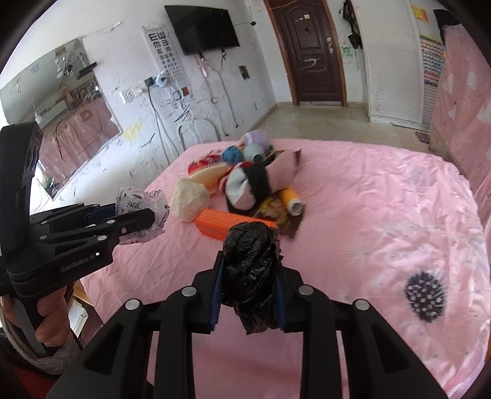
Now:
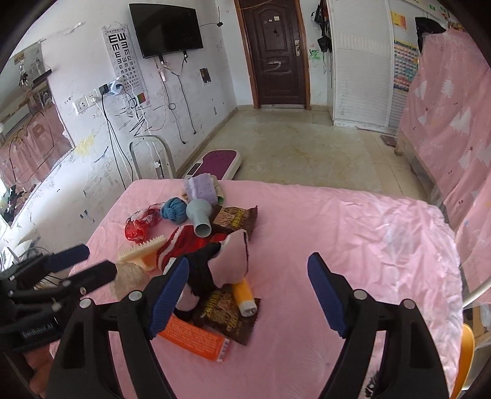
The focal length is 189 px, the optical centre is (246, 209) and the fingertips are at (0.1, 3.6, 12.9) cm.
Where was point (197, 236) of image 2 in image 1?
[254, 163]
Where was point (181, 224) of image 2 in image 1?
[239, 162]
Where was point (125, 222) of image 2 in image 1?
[187, 167]
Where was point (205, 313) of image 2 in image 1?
[259, 210]
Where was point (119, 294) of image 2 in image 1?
[182, 204]
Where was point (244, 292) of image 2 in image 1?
[291, 194]
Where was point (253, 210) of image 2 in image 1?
[298, 152]
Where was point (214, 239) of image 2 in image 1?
[268, 162]
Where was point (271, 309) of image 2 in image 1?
[314, 213]
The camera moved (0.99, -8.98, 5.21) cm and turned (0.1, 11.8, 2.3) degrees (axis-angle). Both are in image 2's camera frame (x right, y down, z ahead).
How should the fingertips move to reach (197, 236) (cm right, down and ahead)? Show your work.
In image 1: (254, 163)
Lens distortion: small
With the camera's turn undone = (254, 163) rotated by (-0.1, -11.8, -2.3) degrees = (213, 163)
Parallax in y = 163 − 236 = -73 px
Pixels from centre = 163 − 209 = -46 px
Depth = (focal length × move down − pixels from centre × move ahead) ÷ parallax = (189 × (-8.98) − (-46) × 5.21) ÷ (-73) = (-1697.22 − (-239.66)) ÷ (-73) = -1457.56 ÷ (-73) = 20.0 cm
Right of the camera ≈ -5.3 cm
Down from the camera ≈ 3.0 cm
From the fingertips = (right, down, depth) − fingertips = (-5.3, 3.0, 20.0) − (0.1, 3.6, 12.9) = (-5.4, -0.6, 7.1) cm
Between the fingers? no
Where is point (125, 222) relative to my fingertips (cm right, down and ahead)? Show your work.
In image 1: (187, 167)
Lens distortion: too large to triangulate
Estimated depth ≈ 26.7 cm
Right of the camera ≈ -20.1 cm
Down from the camera ≈ 2.2 cm
From the fingertips = (right, down, depth) − fingertips = (-20.1, 2.2, 26.7) − (0.1, 3.6, 12.9) = (-20.2, -1.4, 13.8) cm
Between the fingers? no
